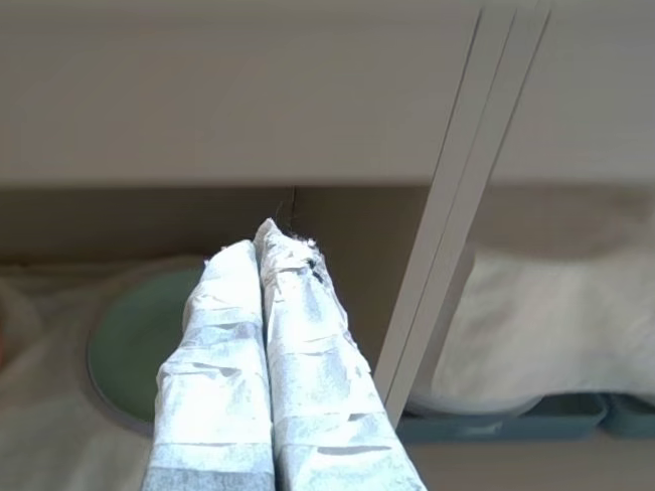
[INFO] depth diff the spot at x=574, y=422 - the spot at x=620, y=199: 0.103 meters
[INFO] depth diff the spot at x=611, y=302 - the spot at x=480, y=141: 0.240 meters
[INFO] depth diff the spot at x=63, y=218 - the spot at x=496, y=114: 0.389 meters
[INFO] the spot at x=284, y=109 camera range: 0.297 meters
